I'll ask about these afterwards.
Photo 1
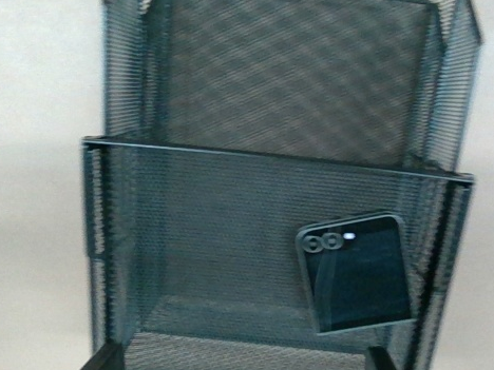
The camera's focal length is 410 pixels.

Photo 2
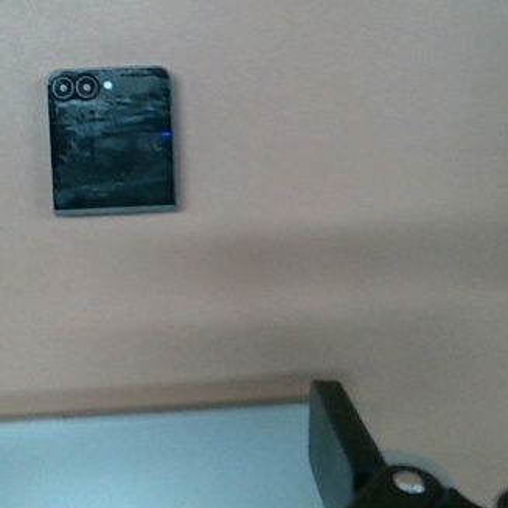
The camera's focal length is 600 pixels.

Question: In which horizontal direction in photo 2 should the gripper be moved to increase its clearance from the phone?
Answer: Right.

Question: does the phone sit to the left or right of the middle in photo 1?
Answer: Right.

